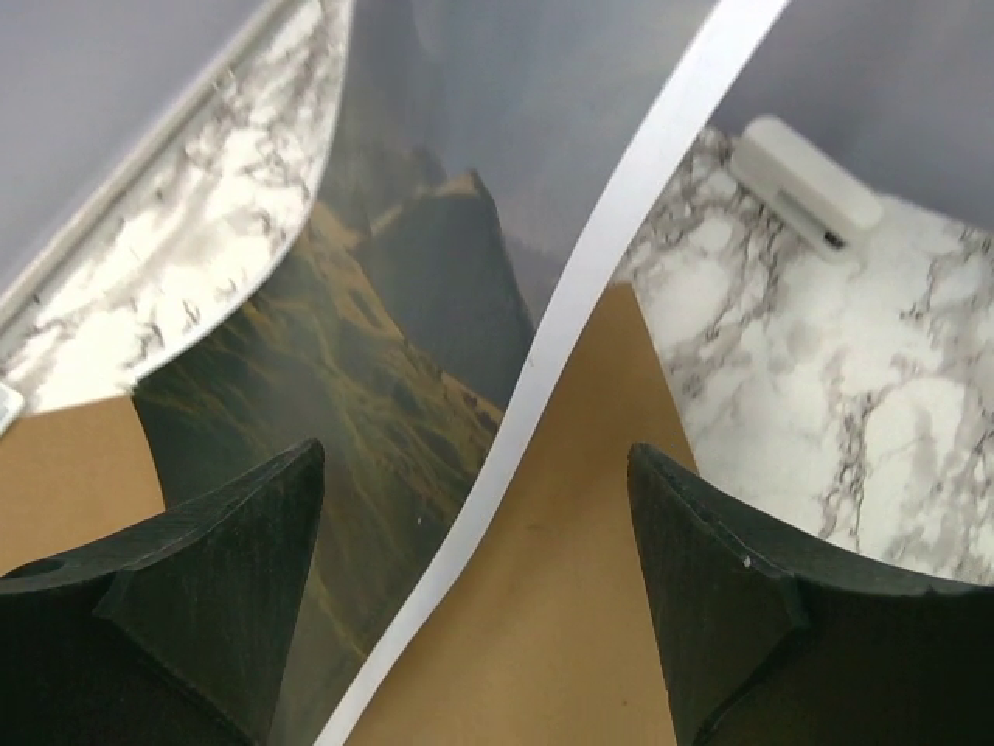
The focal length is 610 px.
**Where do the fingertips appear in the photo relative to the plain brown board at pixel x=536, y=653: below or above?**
In the photo, the fingertips are above the plain brown board at pixel x=536, y=653.

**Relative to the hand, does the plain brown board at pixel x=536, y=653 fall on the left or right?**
Pretty sure it's right.

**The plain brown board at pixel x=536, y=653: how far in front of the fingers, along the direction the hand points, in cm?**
The plain brown board at pixel x=536, y=653: 1.3 cm.

